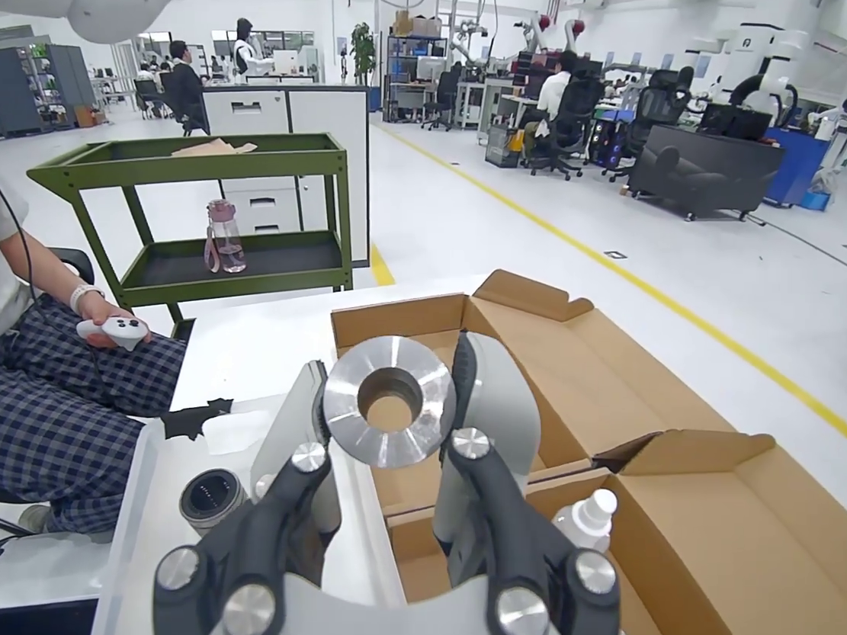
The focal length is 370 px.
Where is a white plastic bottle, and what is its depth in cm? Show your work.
Pixel: (585, 521)
Edge pixels: (560, 512), (611, 522)
Span in the image = √((611 - 560)² + (522 - 512)²) = 52 px
Physical span ≈ 3.5 cm
Distance = focal length · physical span / span in the image = 370 · 3.5 / 52 = 24.9 cm
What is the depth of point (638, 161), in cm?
340.6
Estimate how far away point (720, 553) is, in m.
0.283
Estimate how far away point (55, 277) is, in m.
0.676
